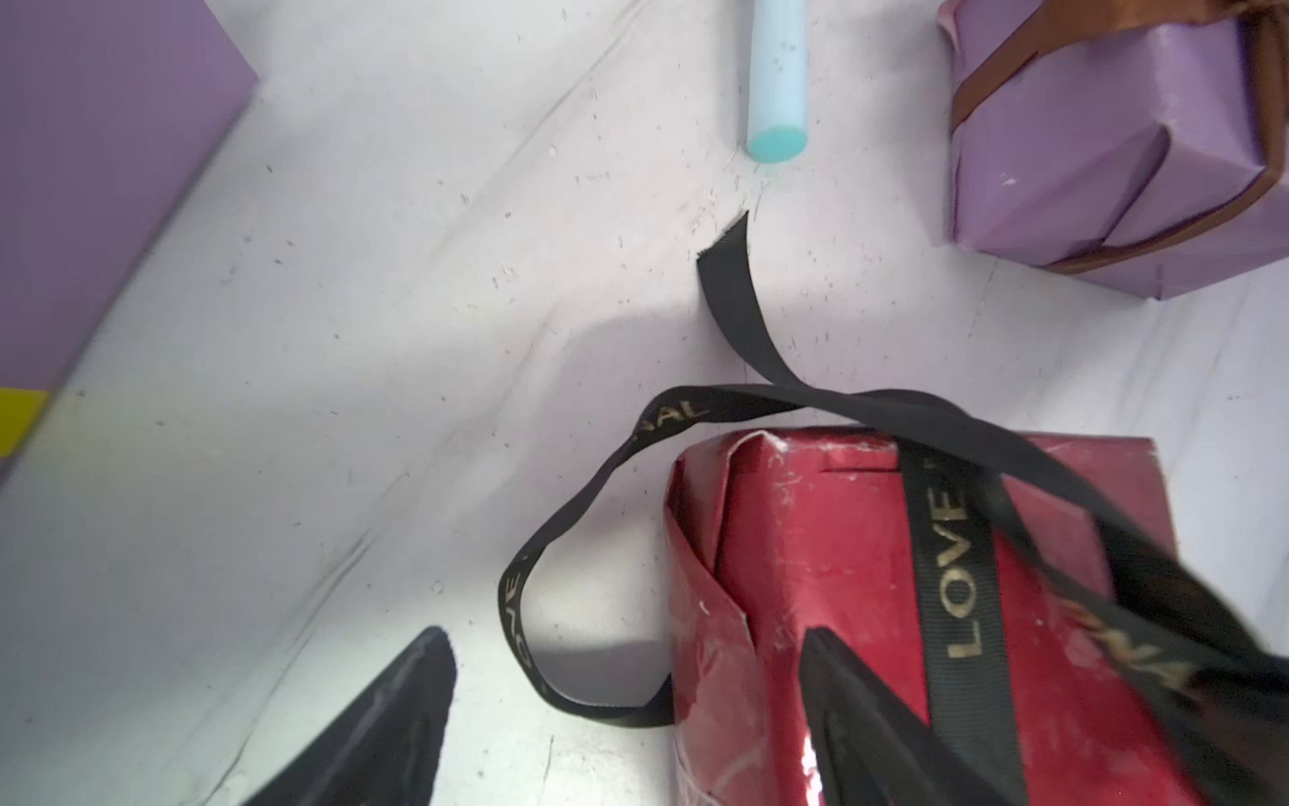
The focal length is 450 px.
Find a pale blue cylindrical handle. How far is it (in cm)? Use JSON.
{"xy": [779, 83], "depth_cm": 19.1}
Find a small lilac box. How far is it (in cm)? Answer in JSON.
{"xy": [1117, 140], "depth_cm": 16.4}
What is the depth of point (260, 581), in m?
0.147
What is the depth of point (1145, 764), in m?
0.115
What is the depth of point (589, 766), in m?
0.159
